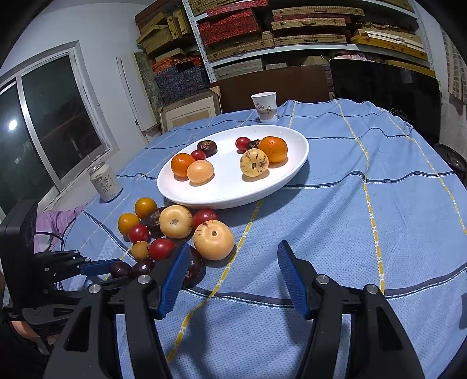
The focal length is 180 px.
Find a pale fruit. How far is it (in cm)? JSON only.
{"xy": [253, 162], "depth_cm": 24.4}
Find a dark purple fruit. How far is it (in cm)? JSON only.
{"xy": [208, 146], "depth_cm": 35.5}
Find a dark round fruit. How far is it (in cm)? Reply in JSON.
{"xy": [120, 269], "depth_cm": 16.5}
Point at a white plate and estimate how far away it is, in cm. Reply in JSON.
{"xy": [229, 190], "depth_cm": 25.7}
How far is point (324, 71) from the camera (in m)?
0.89
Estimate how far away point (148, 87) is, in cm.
134.3
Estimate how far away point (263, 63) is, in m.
1.06
